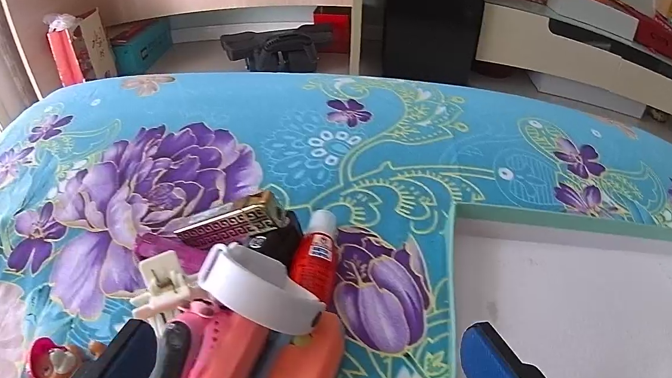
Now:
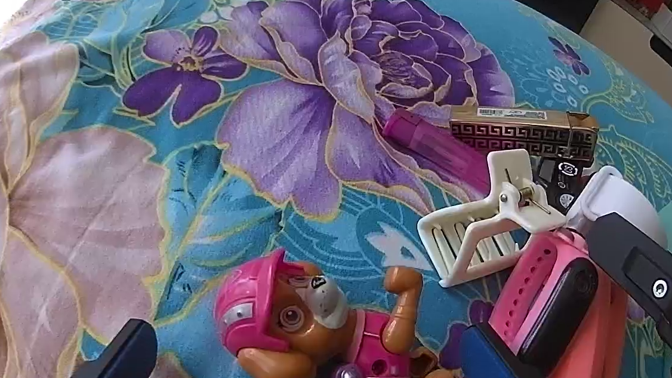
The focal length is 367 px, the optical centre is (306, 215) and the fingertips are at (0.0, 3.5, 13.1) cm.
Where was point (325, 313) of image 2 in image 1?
[58, 365]
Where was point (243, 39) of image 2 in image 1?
[67, 206]
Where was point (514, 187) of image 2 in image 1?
[156, 280]
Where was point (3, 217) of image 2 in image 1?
out of view
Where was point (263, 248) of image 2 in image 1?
[63, 339]
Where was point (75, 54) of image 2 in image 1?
out of view
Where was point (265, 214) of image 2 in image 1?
[66, 321]
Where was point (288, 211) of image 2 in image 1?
[76, 318]
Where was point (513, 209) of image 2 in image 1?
[153, 297]
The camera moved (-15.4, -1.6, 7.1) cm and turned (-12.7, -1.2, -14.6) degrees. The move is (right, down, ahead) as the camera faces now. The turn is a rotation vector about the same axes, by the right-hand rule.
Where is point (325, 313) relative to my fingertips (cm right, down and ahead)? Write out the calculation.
Same point in image 1: (58, 365)
Lens distortion: too large to triangulate
Depth by eye: about 10.0 cm
Right of the camera = (x - centre x) * depth / focal length = (325 - 306) * 10.0 / 367 = 0.5 cm
Down from the camera = (y - centre y) * depth / focal length = (313 - 215) * 10.0 / 367 = 2.7 cm
Offset = (right, down, depth) - fingertips = (0.5, 2.7, 10.0) - (0.0, 3.5, 13.1) = (0.5, -0.8, -3.1) cm
Between the fingers? maybe
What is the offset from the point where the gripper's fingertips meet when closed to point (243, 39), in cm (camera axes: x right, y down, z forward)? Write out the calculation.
Same point in image 1: (67, 206)
Lens distortion: too large to triangulate
Depth by eye: about 19.8 cm
Right of the camera: about -3.7 cm
Down from the camera: about -10.5 cm
Offset = (right, down, depth) - fingertips = (-3.7, -10.5, 19.8) - (0.0, 3.5, 13.1) = (-3.7, -14.0, 6.7) cm
Between the fingers? no
